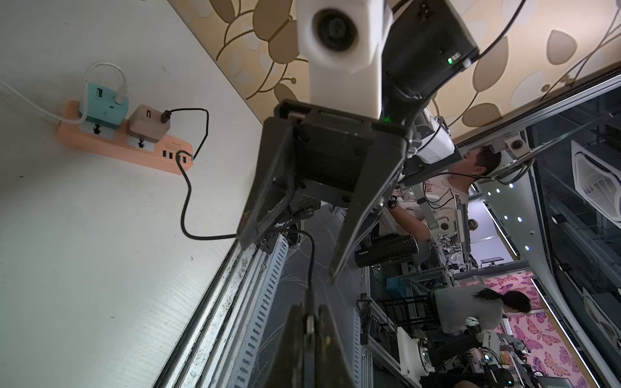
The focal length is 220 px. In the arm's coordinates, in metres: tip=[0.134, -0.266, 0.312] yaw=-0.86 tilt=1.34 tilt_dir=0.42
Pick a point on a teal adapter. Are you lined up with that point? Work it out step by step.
Teal adapter: at (106, 113)
Where the gripper would land if it went straight down: (93, 367)
Error right in the image: about -0.133 m (measured in the arm's xy plane; from this camera angle, the point appears right of the landing spot)
Error up in the image: about 0.233 m
Image right, in the arm's axes = (cos(yaw), sin(yaw)) = (cos(-0.86), sin(-0.86)) = (0.652, -0.758)
Image up, in the arm's axes = (-sin(yaw), cos(yaw)) = (0.758, 0.652)
Move = error right * image right + error up * image up = -0.133 * (0.652, -0.758) + 0.233 * (0.758, 0.652) = (0.090, 0.253) m
Goal = tip + move = (0.134, -0.266) + (0.090, 0.253) = (0.224, -0.013) m
Distance to move = sqrt(0.090^2 + 0.253^2) = 0.269 m
Lined up (within 0.02 m)? 0.269 >= 0.02, so no
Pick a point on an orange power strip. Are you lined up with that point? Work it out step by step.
Orange power strip: at (113, 146)
Where the gripper would land if it went straight down: (93, 367)
Error right in the image: about -0.110 m (measured in the arm's xy plane; from this camera angle, the point appears right of the landing spot)
Error up in the image: about 0.222 m
Image right, in the arm's axes = (cos(yaw), sin(yaw)) = (cos(-0.86), sin(-0.86)) = (0.652, -0.758)
Image up, in the arm's axes = (-sin(yaw), cos(yaw)) = (0.758, 0.652)
Move = error right * image right + error up * image up = -0.110 * (0.652, -0.758) + 0.222 * (0.758, 0.652) = (0.097, 0.228) m
Goal = tip + move = (0.134, -0.266) + (0.097, 0.228) = (0.231, -0.038) m
Distance to move = sqrt(0.097^2 + 0.228^2) = 0.248 m
Lined up (within 0.02 m)? 0.248 >= 0.02, so no
